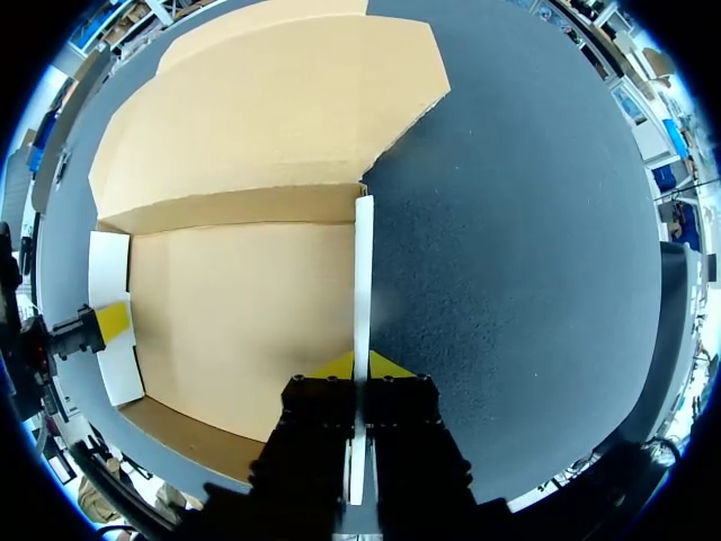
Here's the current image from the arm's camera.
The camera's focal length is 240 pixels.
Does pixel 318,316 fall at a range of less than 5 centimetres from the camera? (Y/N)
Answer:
N.
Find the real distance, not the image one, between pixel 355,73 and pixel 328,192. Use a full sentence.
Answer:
From pixel 355,73 to pixel 328,192 it is 5.9 centimetres.
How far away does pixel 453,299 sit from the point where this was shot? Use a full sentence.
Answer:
The camera depth at pixel 453,299 is 11.7 centimetres.
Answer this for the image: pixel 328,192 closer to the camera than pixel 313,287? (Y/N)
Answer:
Y.
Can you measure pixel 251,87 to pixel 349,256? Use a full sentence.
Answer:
The distance of pixel 251,87 from pixel 349,256 is about 9.9 centimetres.
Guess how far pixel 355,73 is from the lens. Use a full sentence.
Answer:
Pixel 355,73 has a depth from the camera of 7.9 centimetres.
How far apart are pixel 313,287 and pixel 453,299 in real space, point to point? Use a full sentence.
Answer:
Taking depth into account, pixel 313,287 and pixel 453,299 are 7.2 centimetres apart.
